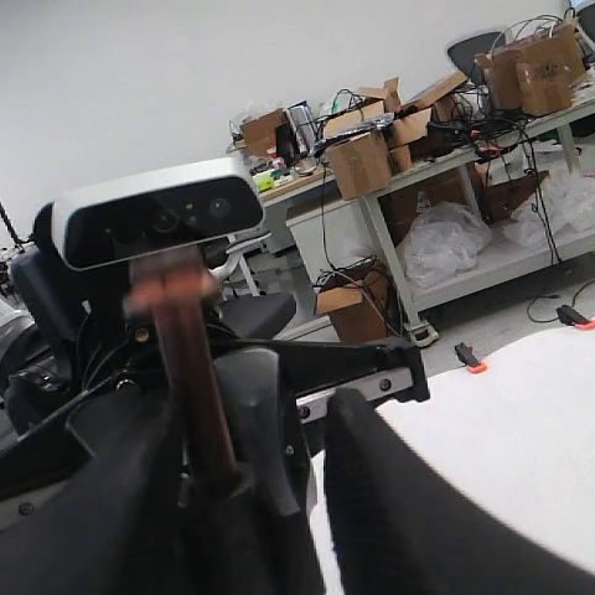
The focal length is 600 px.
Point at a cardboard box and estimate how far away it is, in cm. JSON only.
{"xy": [358, 160], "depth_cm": 201.9}
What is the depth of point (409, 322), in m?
2.255
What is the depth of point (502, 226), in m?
2.395
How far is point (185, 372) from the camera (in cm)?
12.8
